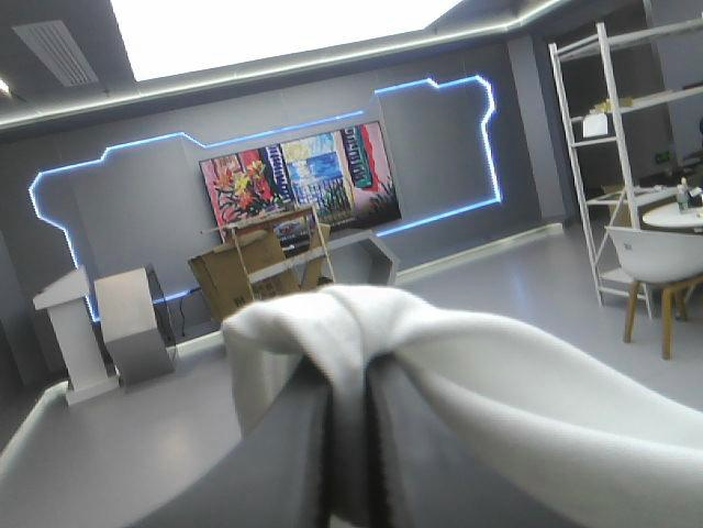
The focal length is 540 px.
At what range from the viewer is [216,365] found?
498.1 centimetres

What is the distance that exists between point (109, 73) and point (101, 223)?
1.536 meters

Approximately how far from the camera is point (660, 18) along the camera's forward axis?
4.950m

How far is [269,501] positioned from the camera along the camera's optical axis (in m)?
0.063

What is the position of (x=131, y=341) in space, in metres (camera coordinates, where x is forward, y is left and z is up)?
(4.679, 1.851, -0.895)

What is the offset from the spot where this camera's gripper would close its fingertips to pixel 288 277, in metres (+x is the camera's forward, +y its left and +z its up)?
(4.423, 0.499, -0.310)

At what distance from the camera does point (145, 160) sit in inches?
214.44

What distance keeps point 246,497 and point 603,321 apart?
4.066 m

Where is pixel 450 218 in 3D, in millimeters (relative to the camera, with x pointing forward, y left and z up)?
(6343, -1205, 218)

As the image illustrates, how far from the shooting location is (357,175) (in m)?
5.940

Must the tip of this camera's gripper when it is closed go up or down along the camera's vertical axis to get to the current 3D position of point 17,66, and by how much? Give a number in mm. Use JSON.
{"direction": "up", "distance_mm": 1222}

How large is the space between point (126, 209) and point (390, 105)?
9.999 feet

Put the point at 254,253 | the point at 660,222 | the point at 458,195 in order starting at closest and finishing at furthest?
the point at 660,222
the point at 254,253
the point at 458,195

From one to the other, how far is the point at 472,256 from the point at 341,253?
1784 mm

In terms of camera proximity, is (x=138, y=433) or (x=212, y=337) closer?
(x=138, y=433)

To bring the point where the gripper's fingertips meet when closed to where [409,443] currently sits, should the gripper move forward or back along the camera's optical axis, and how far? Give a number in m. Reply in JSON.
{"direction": "back", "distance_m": 0.043}

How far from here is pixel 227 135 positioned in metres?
5.678

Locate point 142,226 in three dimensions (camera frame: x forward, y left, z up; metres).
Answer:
(5.387, 2.027, 0.108)

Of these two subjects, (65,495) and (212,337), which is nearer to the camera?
(65,495)

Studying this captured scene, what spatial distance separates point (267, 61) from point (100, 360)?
3.265 m

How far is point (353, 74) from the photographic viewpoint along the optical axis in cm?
609.1

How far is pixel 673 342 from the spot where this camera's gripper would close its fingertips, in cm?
361.4

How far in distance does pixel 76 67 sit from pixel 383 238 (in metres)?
3.386

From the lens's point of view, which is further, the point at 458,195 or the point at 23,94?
the point at 458,195

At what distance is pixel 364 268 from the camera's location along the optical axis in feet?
18.048

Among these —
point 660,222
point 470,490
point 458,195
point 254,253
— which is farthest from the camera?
point 458,195

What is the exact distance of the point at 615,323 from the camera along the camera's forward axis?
362.9 cm
